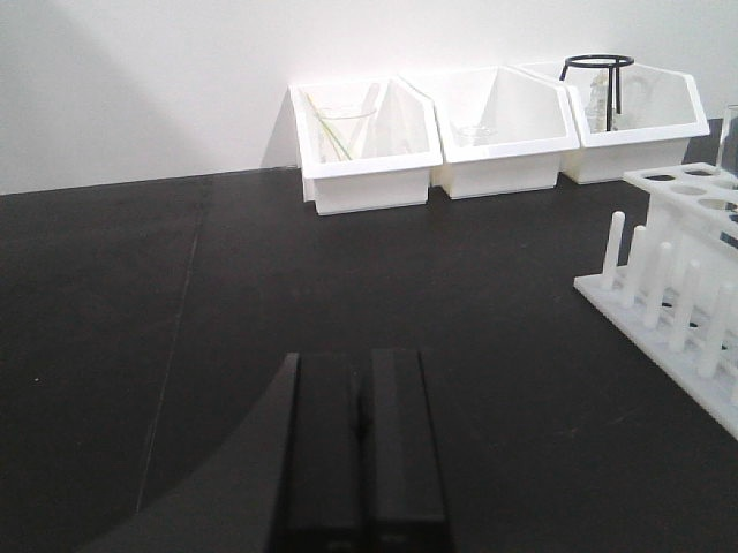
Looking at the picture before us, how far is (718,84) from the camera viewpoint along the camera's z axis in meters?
0.893

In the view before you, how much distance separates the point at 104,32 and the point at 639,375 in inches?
28.02

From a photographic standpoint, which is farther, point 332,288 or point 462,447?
point 332,288

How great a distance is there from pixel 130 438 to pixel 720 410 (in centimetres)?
35.6

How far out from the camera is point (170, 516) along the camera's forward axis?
66 mm

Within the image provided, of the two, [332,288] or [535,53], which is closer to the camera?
[332,288]

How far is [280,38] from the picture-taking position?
76.0 cm

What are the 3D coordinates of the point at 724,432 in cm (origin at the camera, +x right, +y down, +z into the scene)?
(21.1, 10.4, 32.8)

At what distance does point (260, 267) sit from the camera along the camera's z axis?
1.807 ft

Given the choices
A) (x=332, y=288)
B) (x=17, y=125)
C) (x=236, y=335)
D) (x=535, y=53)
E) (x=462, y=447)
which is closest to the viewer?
(x=462, y=447)

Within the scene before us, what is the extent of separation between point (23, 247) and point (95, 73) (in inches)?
10.09

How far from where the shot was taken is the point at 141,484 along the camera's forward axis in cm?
32.2

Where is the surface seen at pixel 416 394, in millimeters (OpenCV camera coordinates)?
(10, 24, 97)

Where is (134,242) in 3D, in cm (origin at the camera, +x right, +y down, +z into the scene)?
(-24.4, -1.0, 62.3)

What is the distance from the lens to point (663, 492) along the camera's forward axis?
0.296 metres

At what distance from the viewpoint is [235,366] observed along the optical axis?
0.413 metres

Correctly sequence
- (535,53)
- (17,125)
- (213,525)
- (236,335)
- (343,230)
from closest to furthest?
(213,525)
(236,335)
(343,230)
(17,125)
(535,53)

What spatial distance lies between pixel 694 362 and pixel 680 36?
26.50 inches

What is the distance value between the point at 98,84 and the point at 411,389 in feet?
2.551

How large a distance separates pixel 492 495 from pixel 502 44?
0.829 meters

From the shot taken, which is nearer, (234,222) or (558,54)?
(234,222)

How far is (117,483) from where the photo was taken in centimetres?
32.4

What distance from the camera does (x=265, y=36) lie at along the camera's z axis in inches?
29.76
